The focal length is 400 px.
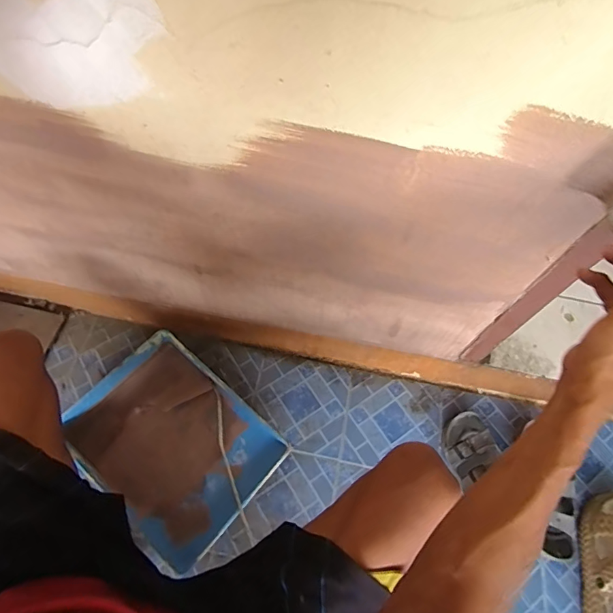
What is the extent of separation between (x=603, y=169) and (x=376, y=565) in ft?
1.531

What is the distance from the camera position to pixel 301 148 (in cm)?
43.4

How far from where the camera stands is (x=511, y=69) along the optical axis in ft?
1.072

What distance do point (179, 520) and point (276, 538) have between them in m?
0.275

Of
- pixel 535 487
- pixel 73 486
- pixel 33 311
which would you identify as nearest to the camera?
pixel 535 487

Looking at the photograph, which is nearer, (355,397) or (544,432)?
(544,432)

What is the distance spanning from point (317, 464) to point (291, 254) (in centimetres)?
45.1

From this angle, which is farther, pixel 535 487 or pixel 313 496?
pixel 313 496

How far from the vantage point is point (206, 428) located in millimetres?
806

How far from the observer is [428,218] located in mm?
480

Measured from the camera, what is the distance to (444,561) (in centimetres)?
32.4

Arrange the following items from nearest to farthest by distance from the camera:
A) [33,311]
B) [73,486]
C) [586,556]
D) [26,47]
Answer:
[26,47], [73,486], [586,556], [33,311]

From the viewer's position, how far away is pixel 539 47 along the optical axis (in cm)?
30.8

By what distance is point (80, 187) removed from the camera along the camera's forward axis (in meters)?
0.561

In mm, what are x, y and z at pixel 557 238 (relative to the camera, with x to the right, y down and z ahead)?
(292, -80, 469)

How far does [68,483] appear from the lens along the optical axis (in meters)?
0.515

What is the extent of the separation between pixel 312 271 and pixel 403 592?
418 mm

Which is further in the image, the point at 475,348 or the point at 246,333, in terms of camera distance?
the point at 246,333

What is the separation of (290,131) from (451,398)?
2.257ft

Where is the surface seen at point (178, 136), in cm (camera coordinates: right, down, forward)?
(-14.4, -19.1, 45.2)

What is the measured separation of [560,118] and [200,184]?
389 millimetres

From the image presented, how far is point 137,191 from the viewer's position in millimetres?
540

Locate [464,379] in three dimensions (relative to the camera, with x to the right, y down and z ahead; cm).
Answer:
(34.2, 15.7, 87.4)
